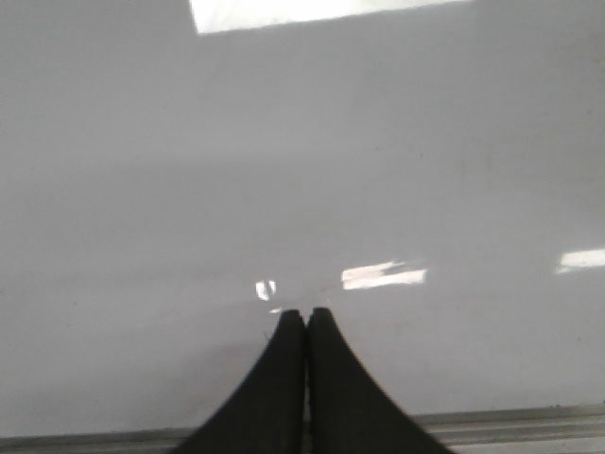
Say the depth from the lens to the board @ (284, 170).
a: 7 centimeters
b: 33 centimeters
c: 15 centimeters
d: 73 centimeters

c

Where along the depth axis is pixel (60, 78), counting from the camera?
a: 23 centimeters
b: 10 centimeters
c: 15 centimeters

c

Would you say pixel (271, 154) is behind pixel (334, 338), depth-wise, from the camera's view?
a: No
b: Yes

b

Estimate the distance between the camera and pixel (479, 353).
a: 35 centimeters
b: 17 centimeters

b

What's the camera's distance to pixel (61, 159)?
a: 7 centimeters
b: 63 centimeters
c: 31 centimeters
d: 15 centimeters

d

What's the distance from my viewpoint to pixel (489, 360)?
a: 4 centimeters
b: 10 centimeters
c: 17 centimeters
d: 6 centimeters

c

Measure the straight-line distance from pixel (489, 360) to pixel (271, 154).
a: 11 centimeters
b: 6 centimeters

a

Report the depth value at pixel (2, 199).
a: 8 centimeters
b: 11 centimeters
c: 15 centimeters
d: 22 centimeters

c

